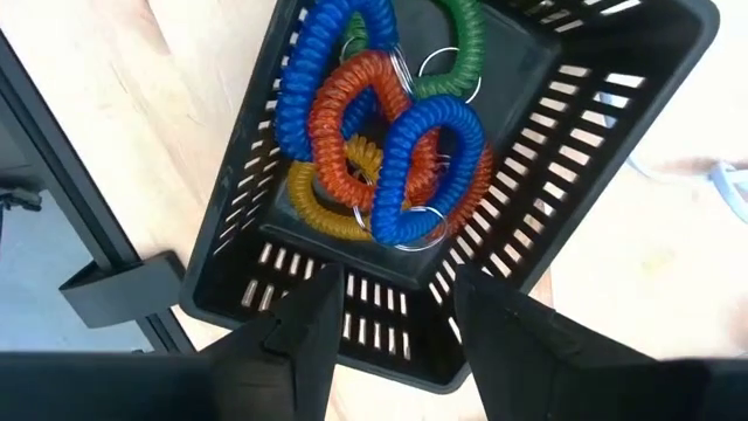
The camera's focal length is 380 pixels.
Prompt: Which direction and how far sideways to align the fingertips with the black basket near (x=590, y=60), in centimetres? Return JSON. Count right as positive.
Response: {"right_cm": 6.8}

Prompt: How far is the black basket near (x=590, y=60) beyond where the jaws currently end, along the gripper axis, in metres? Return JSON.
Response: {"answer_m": 0.051}

